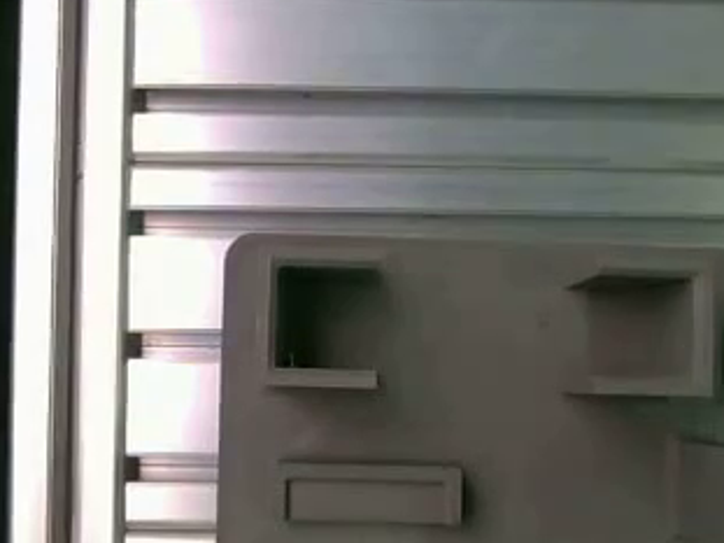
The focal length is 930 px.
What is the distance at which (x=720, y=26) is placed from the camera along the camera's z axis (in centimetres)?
31.6

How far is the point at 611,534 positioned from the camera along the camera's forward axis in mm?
289

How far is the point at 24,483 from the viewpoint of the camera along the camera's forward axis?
291 mm

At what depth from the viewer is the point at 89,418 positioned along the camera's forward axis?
0.970 feet

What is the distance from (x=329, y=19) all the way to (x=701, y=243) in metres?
0.14

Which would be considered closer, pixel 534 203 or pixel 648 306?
pixel 648 306

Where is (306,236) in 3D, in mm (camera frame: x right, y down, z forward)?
(-18, -11, 302)

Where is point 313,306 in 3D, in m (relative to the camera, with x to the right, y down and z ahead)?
(-0.016, 0.012, 0.296)

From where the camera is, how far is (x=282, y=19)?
31.2 centimetres

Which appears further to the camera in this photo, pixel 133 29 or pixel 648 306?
pixel 133 29

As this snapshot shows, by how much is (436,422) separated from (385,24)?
13.2cm

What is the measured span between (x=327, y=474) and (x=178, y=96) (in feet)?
0.44

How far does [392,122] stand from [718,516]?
0.16 meters

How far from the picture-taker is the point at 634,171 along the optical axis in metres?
0.31

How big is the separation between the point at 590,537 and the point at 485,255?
9.6 centimetres

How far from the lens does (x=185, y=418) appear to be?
297mm

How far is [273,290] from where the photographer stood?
256mm

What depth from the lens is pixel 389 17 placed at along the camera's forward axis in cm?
31.3

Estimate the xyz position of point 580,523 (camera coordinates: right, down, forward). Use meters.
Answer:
(0.069, 0.080, 0.289)

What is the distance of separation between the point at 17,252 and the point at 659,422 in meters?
0.21

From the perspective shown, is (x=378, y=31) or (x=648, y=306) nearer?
(x=648, y=306)
